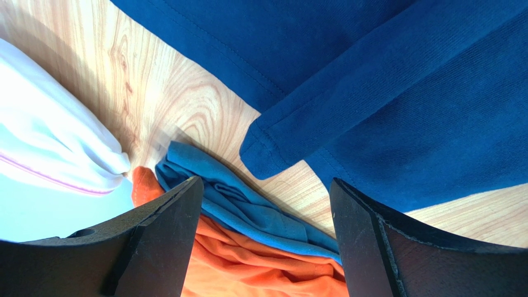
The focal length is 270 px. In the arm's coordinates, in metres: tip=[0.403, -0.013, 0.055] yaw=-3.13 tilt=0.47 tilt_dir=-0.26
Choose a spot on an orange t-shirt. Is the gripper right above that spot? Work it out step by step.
Orange t-shirt: pixel (248, 272)
Where the gripper would land: (273, 174)
Gap right in the picture ≈ -0.012 m
Gap up in the picture ≈ -0.115 m
Picture right, in the arm's axes = (cos(yaw), sin(yaw)) = (cos(-3.13), sin(-3.13)) = (-1.000, -0.012)
Picture up, in the arm's axes = (-sin(yaw), cos(yaw)) = (0.012, -1.000)
Move = gap right × picture right + gap up × picture up = -0.012 × (-1.000, -0.012) + (-0.115) × (0.012, -1.000) = (0.011, 0.115) m
Goal = tip + move = (0.403, -0.013) + (0.011, 0.115) = (0.414, 0.102) m
Length of the move = √(0.011² + 0.115²) = 0.116 m
Lined up (within 0.02 m)? 0.116 ≥ 0.02, so no
